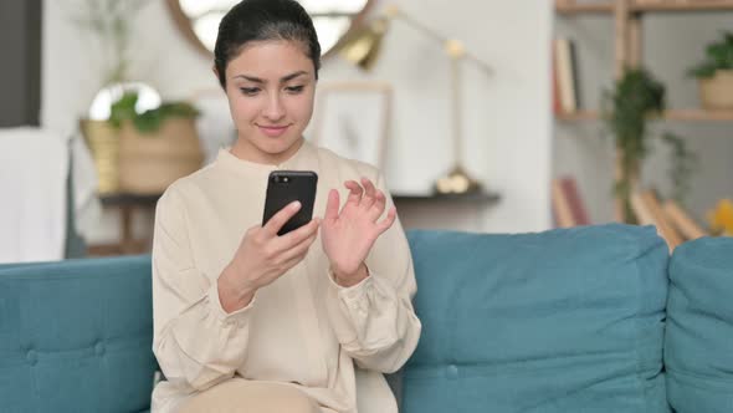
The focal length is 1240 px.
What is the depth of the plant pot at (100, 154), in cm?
513.3
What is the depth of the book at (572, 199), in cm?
494.9
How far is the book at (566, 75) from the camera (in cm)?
496.5
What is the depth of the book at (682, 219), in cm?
446.7
